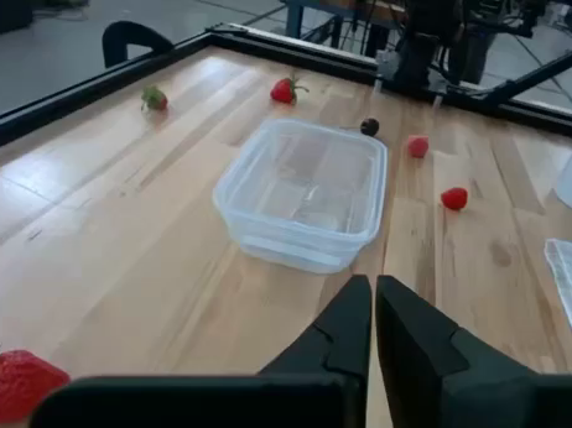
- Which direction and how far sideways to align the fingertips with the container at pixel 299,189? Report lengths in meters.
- 0.06 meters to the left
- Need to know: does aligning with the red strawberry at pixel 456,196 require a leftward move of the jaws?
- nope
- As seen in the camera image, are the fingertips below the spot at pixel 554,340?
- nope
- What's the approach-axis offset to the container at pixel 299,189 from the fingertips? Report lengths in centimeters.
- 30 centimeters
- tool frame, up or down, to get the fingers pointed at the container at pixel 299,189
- down
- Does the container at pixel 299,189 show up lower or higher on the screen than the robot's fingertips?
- higher
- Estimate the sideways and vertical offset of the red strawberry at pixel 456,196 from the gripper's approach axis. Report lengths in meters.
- 0.11 meters to the right, then 0.06 meters down
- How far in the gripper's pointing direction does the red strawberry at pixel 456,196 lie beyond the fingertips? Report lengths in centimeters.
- 32 centimeters
